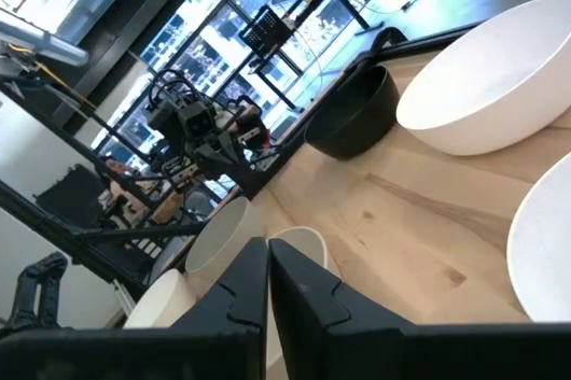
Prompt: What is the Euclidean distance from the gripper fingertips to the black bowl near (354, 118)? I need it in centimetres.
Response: That's about 41.0 cm.

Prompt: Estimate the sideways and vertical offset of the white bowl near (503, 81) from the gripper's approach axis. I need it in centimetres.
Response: It's 26.8 cm to the right and 3.7 cm up in the gripper's frame.

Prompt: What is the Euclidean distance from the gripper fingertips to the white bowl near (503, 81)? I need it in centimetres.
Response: That's about 39.9 cm.

